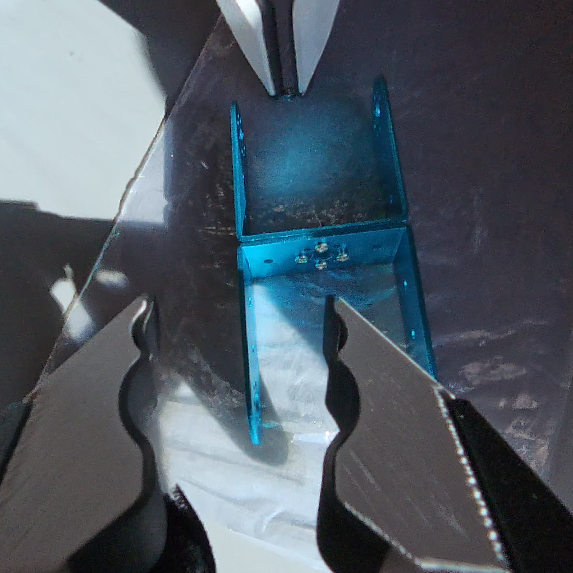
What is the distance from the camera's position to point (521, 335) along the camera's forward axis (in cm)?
16.2

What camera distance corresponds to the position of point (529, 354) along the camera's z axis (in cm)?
16.0

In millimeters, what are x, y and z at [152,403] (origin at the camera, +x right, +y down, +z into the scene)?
(-47, 41, 149)

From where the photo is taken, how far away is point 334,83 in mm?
205

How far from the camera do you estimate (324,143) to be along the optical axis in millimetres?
195

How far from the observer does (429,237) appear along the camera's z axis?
17.8cm

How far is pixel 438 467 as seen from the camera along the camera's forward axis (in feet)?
0.252

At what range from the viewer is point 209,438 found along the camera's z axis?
0.151m

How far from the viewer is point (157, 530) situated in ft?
0.224

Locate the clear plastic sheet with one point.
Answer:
[525, 96]

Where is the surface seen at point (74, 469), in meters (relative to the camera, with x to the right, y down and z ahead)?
(-0.036, 0.031, 0.070)
